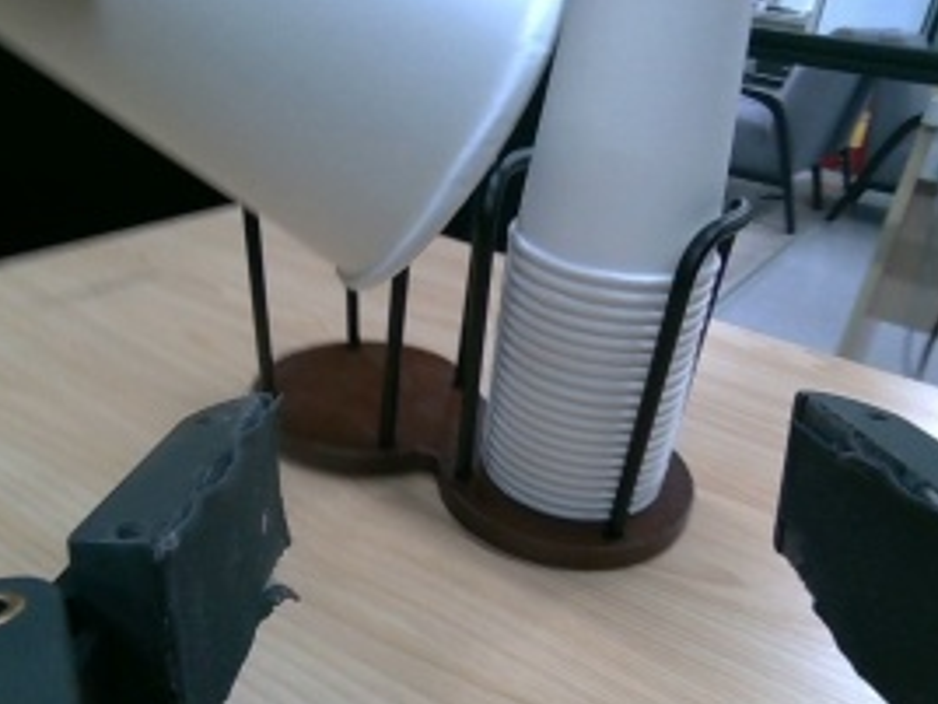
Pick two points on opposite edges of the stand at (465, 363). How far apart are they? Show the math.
Real size: about 13.2 cm
Edge pixels: (440, 489), (508, 156)
Apparent size = sqrt((508 - 440)^2 + (489 - 156)^2) = 340 px
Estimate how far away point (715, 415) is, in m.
0.396
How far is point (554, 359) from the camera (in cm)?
26.3
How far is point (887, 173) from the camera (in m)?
3.273
